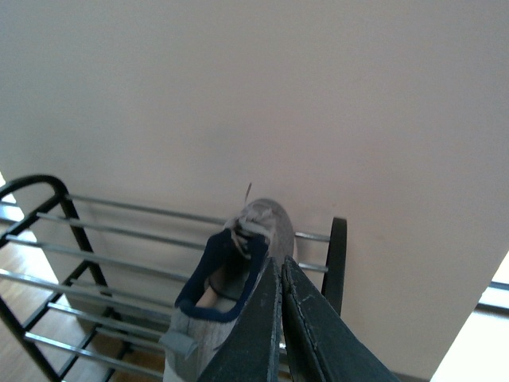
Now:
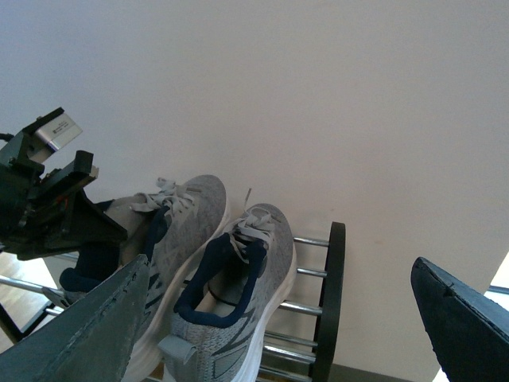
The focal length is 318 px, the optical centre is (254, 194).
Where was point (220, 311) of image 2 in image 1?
[221, 306]
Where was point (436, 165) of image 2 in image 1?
[438, 160]
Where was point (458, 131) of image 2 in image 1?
[461, 126]
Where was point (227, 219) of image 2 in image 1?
[227, 215]
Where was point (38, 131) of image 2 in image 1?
moved
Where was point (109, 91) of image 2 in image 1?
[109, 86]
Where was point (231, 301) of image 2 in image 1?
[232, 296]
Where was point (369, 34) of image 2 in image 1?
[371, 27]
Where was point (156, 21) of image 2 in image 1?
[156, 15]
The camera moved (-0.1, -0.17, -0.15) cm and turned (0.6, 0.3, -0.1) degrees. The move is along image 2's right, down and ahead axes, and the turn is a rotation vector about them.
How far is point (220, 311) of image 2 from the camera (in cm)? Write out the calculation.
Same point in image 1: (221, 306)
Lens distortion: small
Corrected for the turn = (221, 306) rotated by (-0.6, -0.3, 0.1) degrees = (219, 310)
Shift in x = 219 - 220 = -1 px, too small to triangulate
Depth ≈ 32.3 cm
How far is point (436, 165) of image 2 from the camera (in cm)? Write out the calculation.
Same point in image 1: (438, 160)
Lens distortion: small
Corrected for the turn = (438, 160) rotated by (-0.6, -0.3, 0.1) degrees = (436, 164)
Shift in y = 164 - 165 = -1 px, too small to triangulate
Depth ≈ 42.4 cm
